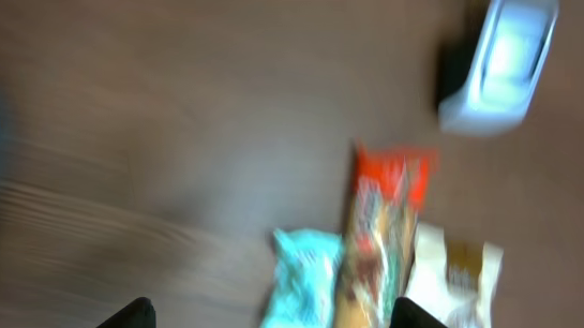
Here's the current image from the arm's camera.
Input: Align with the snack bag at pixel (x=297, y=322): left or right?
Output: The answer is right.
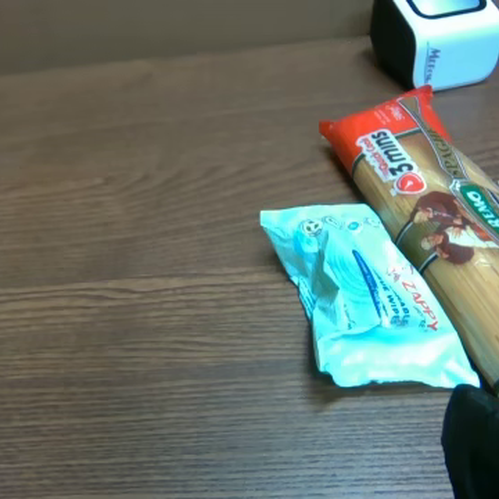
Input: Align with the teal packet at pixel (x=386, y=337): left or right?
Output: The answer is right.
